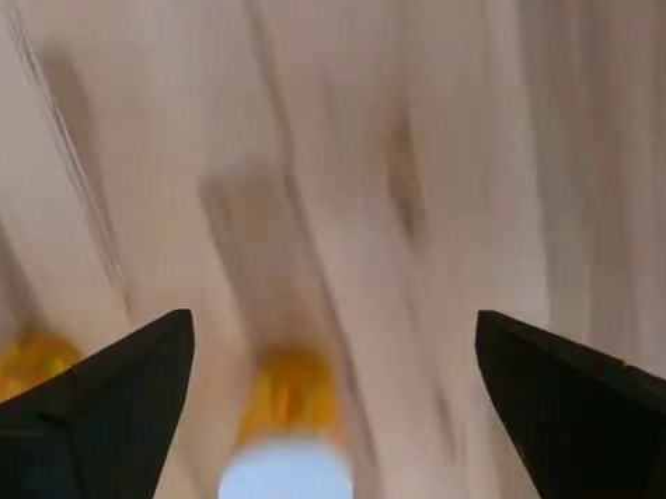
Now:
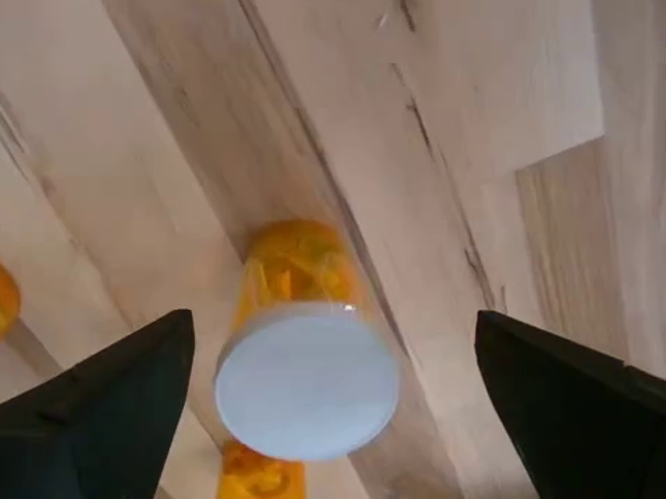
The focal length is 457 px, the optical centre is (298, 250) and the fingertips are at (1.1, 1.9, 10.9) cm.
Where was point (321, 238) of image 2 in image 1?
[319, 367]
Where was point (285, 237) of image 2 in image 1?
[289, 362]
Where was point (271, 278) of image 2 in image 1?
[276, 402]
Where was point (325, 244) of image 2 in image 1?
[319, 375]
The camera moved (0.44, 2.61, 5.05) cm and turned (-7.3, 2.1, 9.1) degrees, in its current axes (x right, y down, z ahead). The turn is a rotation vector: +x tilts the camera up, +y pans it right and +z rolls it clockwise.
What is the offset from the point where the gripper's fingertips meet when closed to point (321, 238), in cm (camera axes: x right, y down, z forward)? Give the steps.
Same point in image 1: (319, 367)
Lens distortion: small
Without the rotation = (319, 367) rotated by (7.3, -2.1, -9.1) degrees = (315, 303)
Parallax in y = 303 - 238 = 65 px
Pixels from centre = 303 - 250 = 53 px
Depth = (focal length * move down - pixels from centre * move ahead) / parallax = (457 * 2.61 - 53 * 5.05) / 65 = (1192.77 - 267.65) / 65 = 925.12 / 65 = 14.2 cm
Right of the camera = (x - centre x) * depth / focal length = (321 - 298) * 14.2 / 457 = 0.7 cm
Down from the camera = (y - centre y) * depth / focal length = (238 - 250) * 14.2 / 457 = -0.4 cm
Offset = (right, down, depth) - fingertips = (0.7, -0.4, 14.2) - (1.1, 1.9, 10.9) = (-0.4, -2.3, 3.3) cm
If I closed now, would that point be between the fingertips? no
